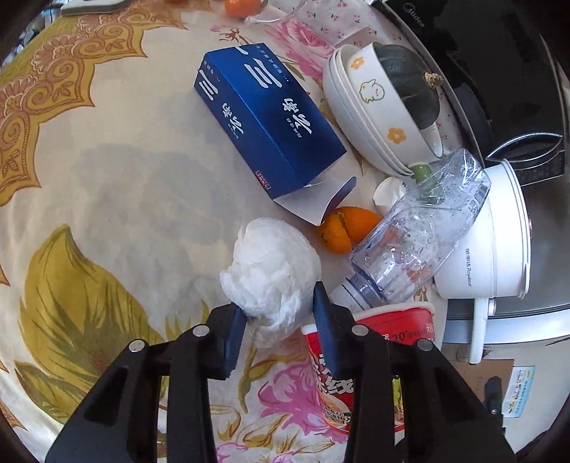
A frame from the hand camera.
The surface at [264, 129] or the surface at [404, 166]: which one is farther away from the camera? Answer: The surface at [404, 166] is farther.
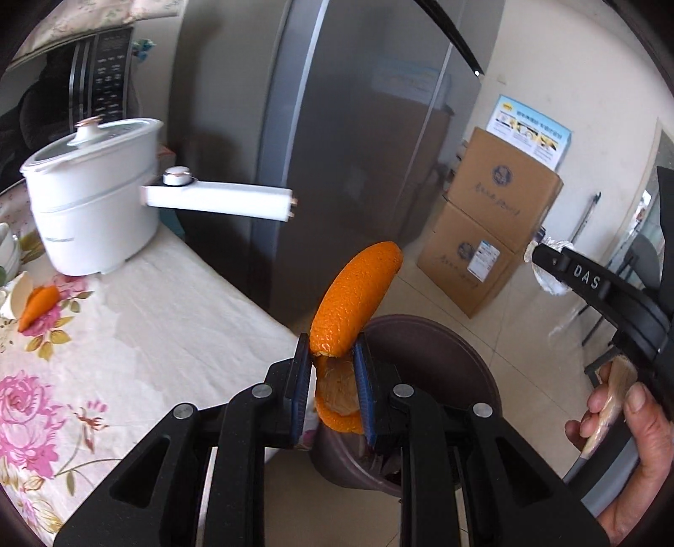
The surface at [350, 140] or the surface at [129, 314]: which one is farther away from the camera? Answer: The surface at [350, 140] is farther.
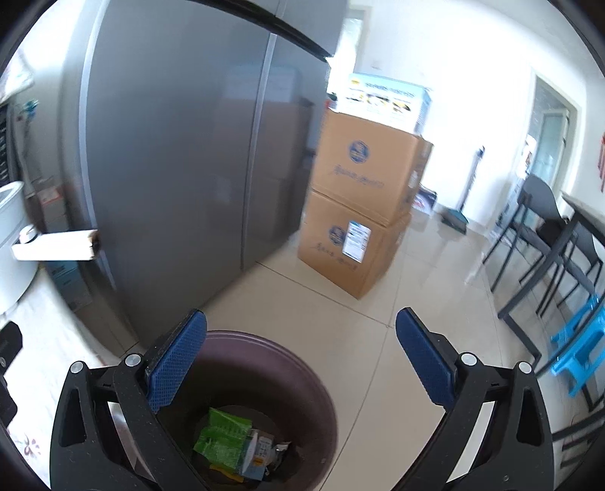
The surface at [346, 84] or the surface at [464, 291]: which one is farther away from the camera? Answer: The surface at [464, 291] is farther.
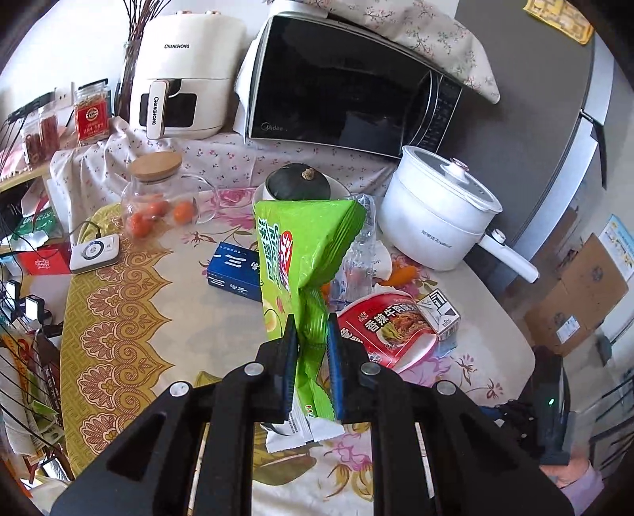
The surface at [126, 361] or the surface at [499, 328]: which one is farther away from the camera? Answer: The surface at [499, 328] is farther.
